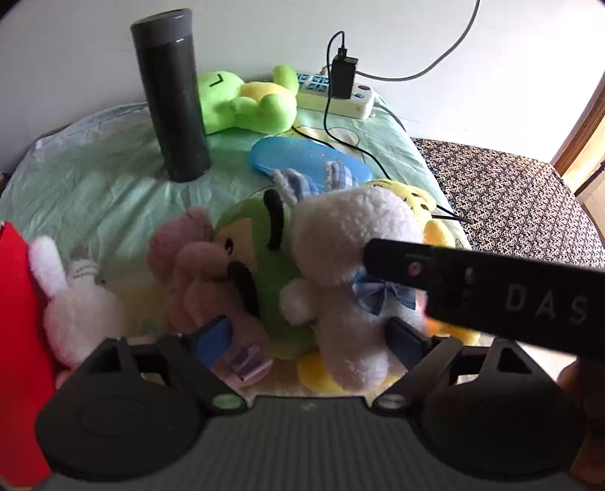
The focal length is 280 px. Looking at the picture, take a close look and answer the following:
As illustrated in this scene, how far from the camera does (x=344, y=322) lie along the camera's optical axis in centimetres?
13.2

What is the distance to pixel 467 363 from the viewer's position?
77 millimetres

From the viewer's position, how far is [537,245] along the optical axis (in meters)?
0.505

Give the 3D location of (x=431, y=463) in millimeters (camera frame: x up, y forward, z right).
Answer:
(-40, 38, 23)

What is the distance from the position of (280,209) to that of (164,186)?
0.208m

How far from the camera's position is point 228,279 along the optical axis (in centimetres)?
17.0

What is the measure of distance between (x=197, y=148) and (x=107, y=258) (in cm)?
15.8

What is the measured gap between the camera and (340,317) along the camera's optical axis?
13.3cm

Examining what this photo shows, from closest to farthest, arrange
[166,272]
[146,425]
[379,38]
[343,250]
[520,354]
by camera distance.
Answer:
[146,425], [520,354], [343,250], [166,272], [379,38]

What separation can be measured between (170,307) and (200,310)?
0.036m

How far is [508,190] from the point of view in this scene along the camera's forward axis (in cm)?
59.1

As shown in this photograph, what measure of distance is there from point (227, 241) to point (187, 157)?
0.159 m

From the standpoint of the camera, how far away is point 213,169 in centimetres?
32.3

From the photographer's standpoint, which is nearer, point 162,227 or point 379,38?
point 162,227

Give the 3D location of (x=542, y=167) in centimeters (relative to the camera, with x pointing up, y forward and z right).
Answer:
(30.2, 72.4, 82.8)

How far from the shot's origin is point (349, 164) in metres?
0.303

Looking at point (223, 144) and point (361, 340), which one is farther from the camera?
point (223, 144)

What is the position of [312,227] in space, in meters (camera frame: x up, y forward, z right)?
(0.011, 0.130, 0.000)

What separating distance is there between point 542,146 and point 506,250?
2.042 ft

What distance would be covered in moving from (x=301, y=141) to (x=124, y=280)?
24.6 centimetres

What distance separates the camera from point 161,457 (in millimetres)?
37

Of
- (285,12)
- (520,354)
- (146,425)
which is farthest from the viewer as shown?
(285,12)

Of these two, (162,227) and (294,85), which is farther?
(294,85)
